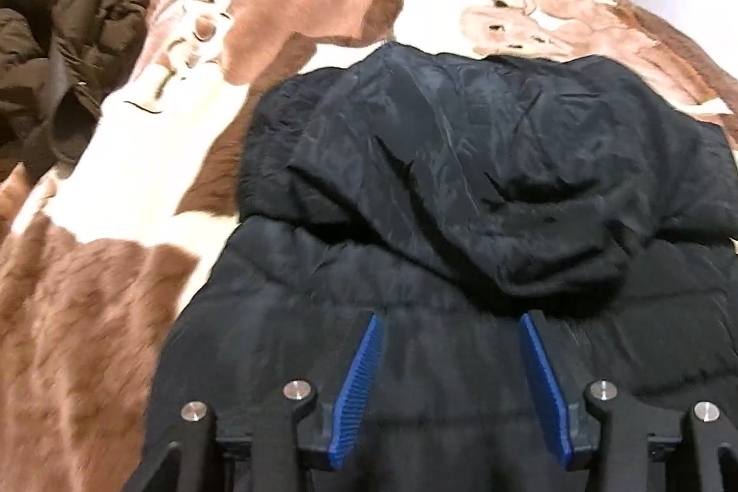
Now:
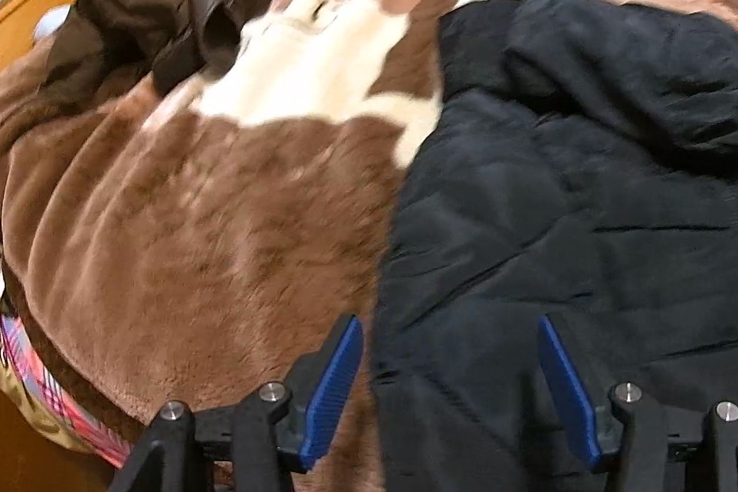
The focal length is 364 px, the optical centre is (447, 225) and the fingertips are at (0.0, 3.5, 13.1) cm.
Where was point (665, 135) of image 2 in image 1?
[486, 277]
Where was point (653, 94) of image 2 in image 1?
[481, 207]
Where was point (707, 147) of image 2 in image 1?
[550, 289]
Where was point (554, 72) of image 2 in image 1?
[343, 193]
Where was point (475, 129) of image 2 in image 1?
[233, 288]
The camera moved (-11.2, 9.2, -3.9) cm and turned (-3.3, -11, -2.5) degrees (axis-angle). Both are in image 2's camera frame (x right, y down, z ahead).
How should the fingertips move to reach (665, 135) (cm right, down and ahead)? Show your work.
Same point in image 1: (486, 277)
Lens distortion: too large to triangulate
Depth ≈ 24.6 cm
Right of the camera ≈ 17.4 cm
Down from the camera ≈ -7.2 cm
From the fingertips = (right, down, depth) − fingertips = (17.4, -7.2, 24.6) − (0.0, 3.5, 13.1) = (17.4, -10.7, 11.5) cm
Is that point where the fingertips would close? no
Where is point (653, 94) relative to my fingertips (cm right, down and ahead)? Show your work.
Same point in image 1: (481, 207)
Lens distortion: too large to triangulate
Depth ≈ 26.0 cm
Right of the camera ≈ 17.7 cm
Down from the camera ≈ -11.2 cm
From the fingertips = (right, down, depth) − fingertips = (17.7, -11.2, 26.0) − (0.0, 3.5, 13.1) = (17.7, -14.7, 12.9) cm
Is that point where the fingertips would close? no
